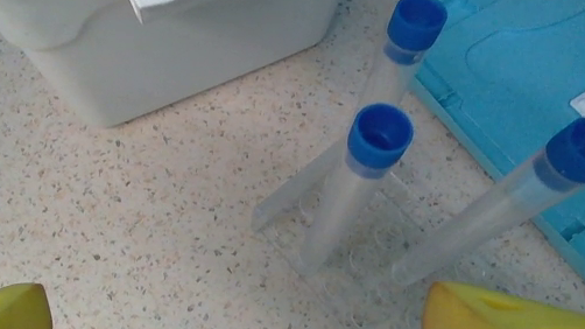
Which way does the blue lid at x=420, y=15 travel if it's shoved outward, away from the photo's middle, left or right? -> Right.
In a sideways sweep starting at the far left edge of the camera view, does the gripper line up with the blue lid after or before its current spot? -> After.
